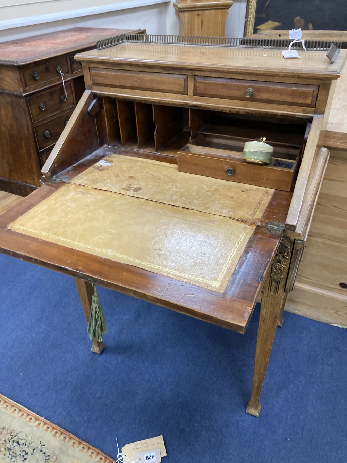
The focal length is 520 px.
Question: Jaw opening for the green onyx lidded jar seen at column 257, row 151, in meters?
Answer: 0.09 metres

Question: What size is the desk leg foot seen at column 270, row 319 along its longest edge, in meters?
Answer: 0.53 metres

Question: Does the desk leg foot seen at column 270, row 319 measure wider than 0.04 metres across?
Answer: yes

